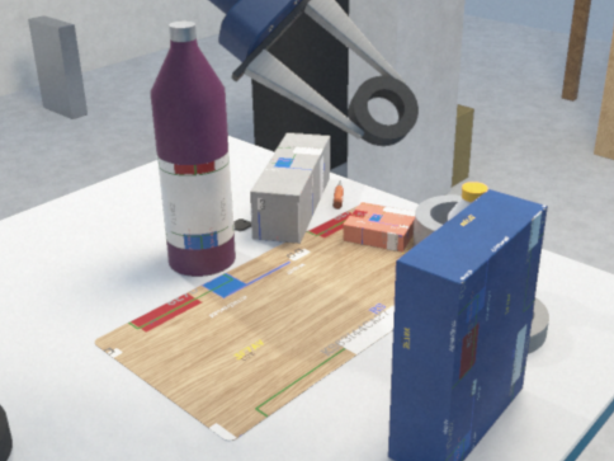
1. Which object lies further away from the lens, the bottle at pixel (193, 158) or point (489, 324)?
bottle at pixel (193, 158)
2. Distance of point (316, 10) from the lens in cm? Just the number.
68.0
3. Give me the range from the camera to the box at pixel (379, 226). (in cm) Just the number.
108.2
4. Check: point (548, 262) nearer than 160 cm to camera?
Yes.
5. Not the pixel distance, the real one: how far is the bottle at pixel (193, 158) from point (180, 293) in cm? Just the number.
17.0
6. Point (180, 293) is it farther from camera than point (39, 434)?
Yes.
